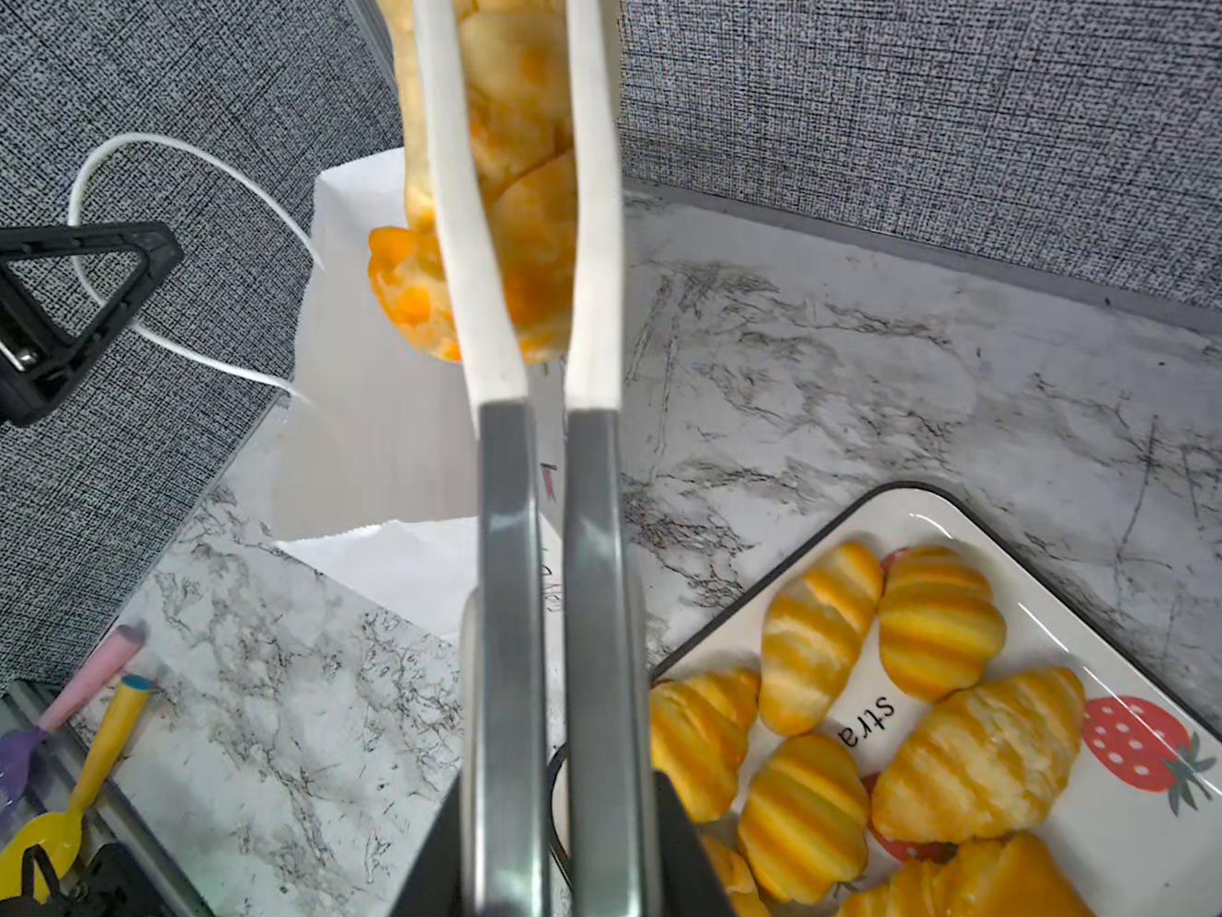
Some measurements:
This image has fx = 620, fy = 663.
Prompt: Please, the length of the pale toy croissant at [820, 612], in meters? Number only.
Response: 0.127

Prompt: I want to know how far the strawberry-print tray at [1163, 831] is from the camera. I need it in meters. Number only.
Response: 0.342

